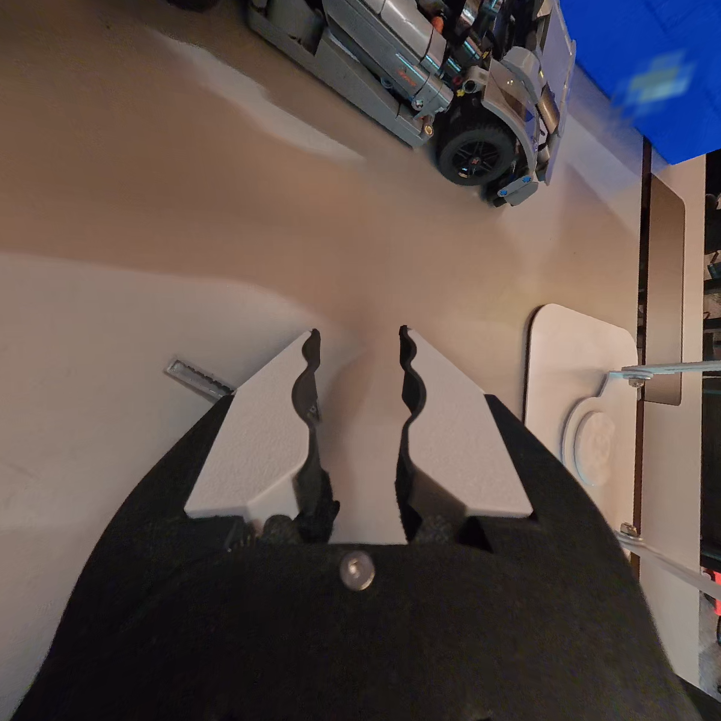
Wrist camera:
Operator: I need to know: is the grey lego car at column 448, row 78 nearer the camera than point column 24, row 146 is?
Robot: No
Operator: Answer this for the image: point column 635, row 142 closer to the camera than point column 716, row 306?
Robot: Yes
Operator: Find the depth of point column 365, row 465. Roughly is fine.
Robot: 17 centimetres
